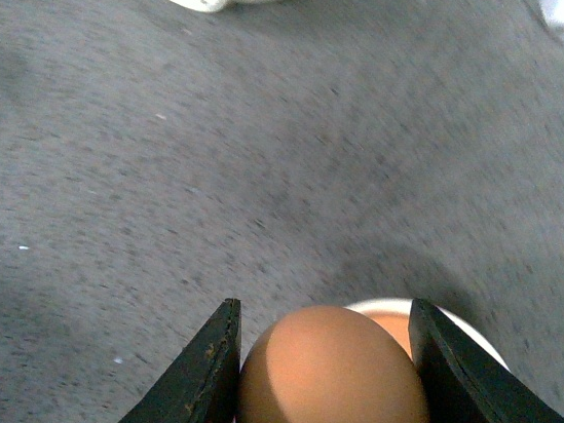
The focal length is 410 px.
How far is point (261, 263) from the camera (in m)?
0.24
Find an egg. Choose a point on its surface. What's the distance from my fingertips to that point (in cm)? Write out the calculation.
Where the fingertips would meet: at (315, 313), depth ≈ 10.0 cm
Egg: at (331, 391), depth ≈ 7.7 cm
Ahead = object depth - fingertip depth = 7.7 - 10.0 = -2.3 cm
Right of the fingertips ≈ 0.1 cm
Down from the fingertips ≈ 0.9 cm
Straight-line distance = sqrt(ahead^2 + right^2 + down^2) = sqrt((-2.3)^2 + 0.1^2 + 0.9^2) = 2.5 cm
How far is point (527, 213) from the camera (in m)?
0.24
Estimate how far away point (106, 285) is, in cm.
23.8
